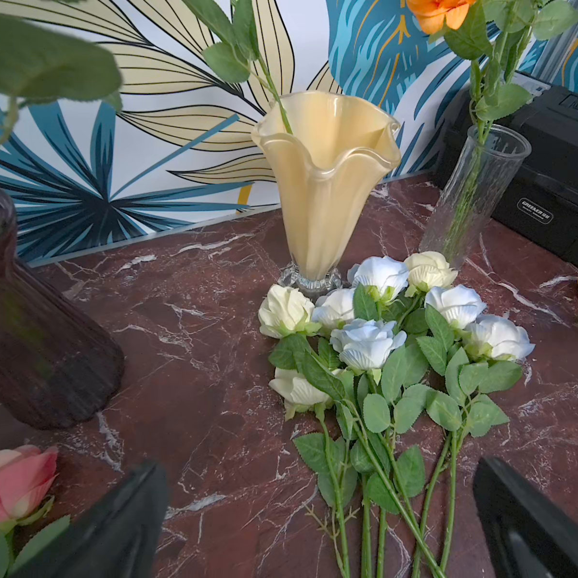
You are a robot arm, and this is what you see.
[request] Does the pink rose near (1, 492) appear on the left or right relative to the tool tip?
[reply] left
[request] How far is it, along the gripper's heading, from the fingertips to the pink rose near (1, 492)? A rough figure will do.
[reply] Something like 10 cm.
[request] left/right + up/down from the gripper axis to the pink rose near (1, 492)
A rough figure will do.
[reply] Shift 26 cm left and 17 cm down.
